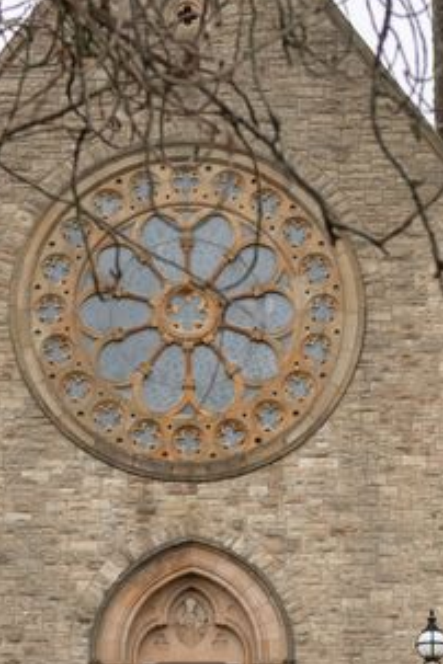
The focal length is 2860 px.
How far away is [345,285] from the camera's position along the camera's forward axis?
39365 mm

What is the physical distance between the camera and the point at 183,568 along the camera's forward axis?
3844 cm

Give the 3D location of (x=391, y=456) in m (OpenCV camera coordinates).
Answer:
(2.29, 1.68, 38.50)

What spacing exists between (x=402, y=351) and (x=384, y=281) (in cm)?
102

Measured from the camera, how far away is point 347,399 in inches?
1527

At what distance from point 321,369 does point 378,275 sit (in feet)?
5.00

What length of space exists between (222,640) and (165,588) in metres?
1.05

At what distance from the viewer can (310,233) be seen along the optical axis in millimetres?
39795

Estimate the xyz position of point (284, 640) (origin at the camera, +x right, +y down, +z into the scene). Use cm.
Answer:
(83, 412, 3798)

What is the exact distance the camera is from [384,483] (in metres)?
38.4

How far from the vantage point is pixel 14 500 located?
38248 millimetres

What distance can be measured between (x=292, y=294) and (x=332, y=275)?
23.9 inches

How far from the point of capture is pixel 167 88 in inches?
350

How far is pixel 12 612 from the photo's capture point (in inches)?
1490

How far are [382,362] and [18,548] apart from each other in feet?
18.3

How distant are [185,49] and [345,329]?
30.2 m

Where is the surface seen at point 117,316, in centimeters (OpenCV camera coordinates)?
(-144, -21, 3962)

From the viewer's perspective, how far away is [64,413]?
127 ft
